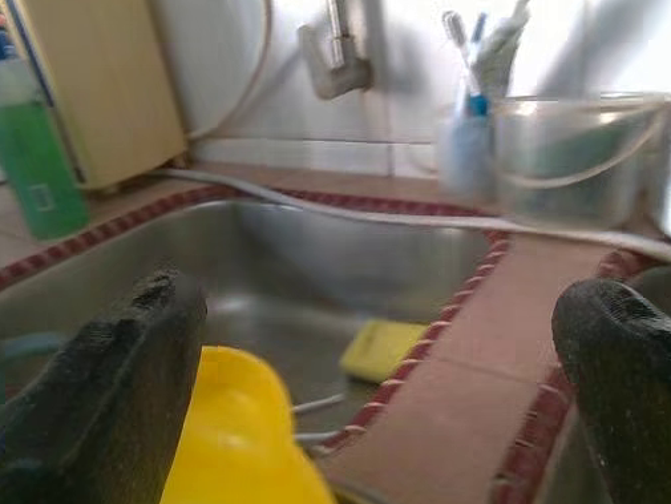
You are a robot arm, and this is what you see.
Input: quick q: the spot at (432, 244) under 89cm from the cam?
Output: yes
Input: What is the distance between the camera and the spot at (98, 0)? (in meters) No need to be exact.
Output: 0.59m
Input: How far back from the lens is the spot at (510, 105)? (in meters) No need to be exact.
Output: 0.37m
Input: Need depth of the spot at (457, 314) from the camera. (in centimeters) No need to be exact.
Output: 32cm
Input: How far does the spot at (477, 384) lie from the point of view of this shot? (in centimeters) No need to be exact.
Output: 26cm
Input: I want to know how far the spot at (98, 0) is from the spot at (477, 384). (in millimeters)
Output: 575mm
